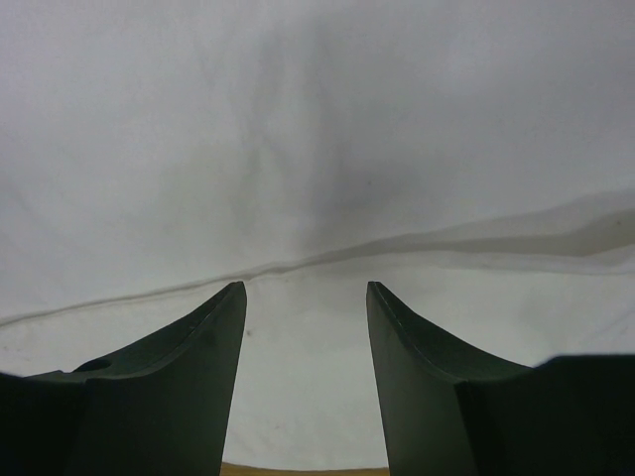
(1) ok so the point at (601, 48) and the point at (48, 25), which one is further away from the camera in this shot
Solution: The point at (48, 25)
(2) what depth is the point at (131, 185) at
I need it in centimeters.
Solution: Around 19.2 cm
(3) What's the z-distance of the point at (511, 195) from the camera in centimeters?
Solution: Around 15.9 cm
(4) Would you say the point at (586, 73) lies more than 6.6 cm from where the camera is? Yes or no?
Solution: Yes
(5) Report the depth value at the point at (481, 48). I need it in centimeters.
Solution: Around 13.8 cm
